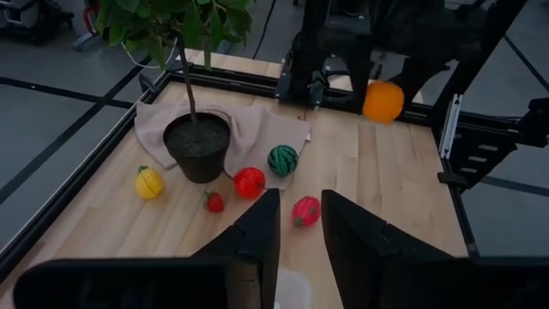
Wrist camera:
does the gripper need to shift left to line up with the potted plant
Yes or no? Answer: yes
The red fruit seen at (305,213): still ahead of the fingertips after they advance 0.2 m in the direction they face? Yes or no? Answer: yes
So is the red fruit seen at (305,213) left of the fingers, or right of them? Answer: right
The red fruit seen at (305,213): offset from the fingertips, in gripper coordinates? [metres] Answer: right: 0.039, then down: 0.198, then forward: 0.320
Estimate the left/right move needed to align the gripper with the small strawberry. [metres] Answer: left: 0.123
